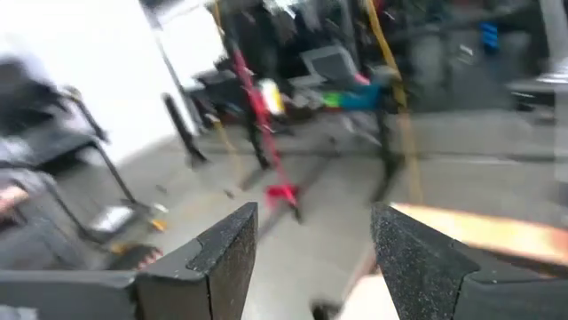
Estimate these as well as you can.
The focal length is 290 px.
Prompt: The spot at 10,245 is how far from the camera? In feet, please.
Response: About 7.3 ft.

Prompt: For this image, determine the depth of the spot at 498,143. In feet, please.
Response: 7.4 ft or so.

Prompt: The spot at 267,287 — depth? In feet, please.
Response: It's roughly 5.5 ft from the lens.

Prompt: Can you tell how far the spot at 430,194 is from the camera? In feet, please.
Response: About 6.5 ft.

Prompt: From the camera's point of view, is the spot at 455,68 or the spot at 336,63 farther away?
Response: the spot at 455,68

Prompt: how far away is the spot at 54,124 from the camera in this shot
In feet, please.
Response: Around 9.1 ft.

